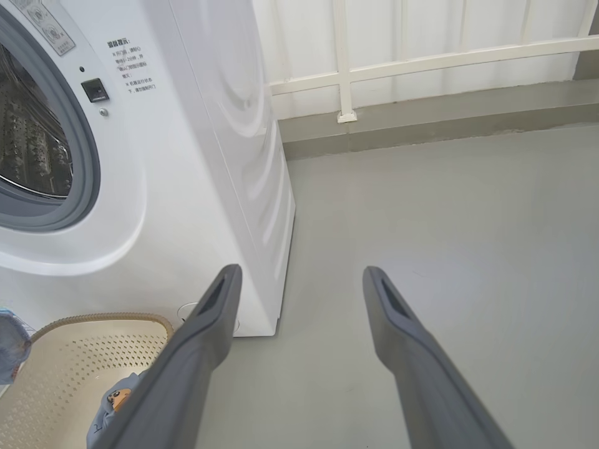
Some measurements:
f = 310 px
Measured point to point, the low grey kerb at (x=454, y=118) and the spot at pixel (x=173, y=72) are 97.6 cm apart.
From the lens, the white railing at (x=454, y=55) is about 98.8 cm away.
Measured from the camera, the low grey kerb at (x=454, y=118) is 101.0 cm away.
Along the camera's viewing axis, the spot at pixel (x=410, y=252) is 67.7 cm out.
